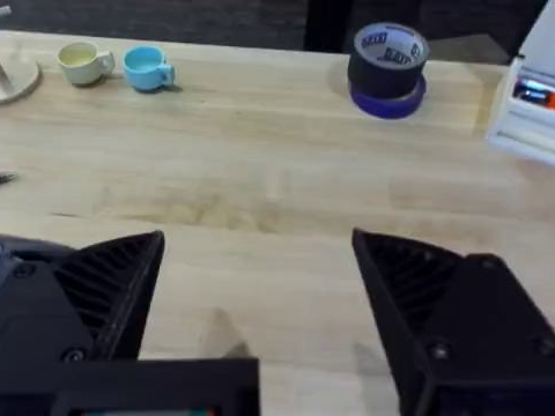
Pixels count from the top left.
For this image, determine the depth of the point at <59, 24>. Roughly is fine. 80 inches
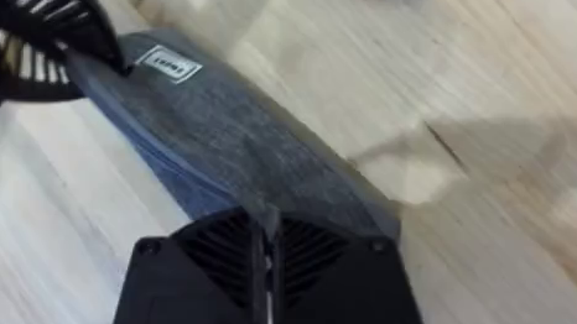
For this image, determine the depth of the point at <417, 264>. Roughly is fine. 11 inches
